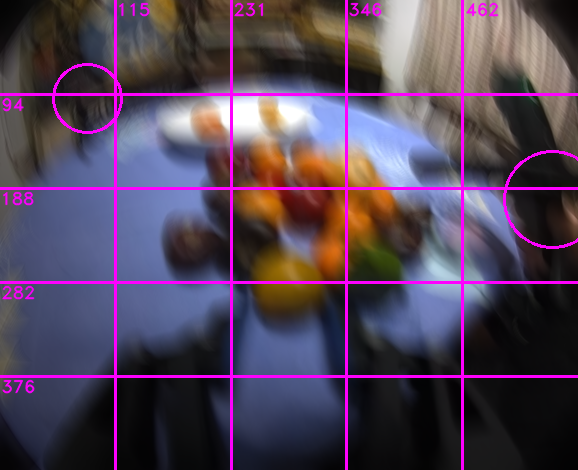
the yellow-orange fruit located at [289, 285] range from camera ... 4.0 inches
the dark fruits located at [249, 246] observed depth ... 5.1 inches
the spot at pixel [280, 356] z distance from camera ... 4.0 inches
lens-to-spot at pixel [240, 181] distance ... 7.2 inches
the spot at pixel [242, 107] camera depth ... 15.6 inches
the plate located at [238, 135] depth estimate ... 9.2 inches
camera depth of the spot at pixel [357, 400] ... 3.3 inches
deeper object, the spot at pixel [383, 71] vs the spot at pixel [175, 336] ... The spot at pixel [383, 71]
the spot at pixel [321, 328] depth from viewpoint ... 4.5 inches
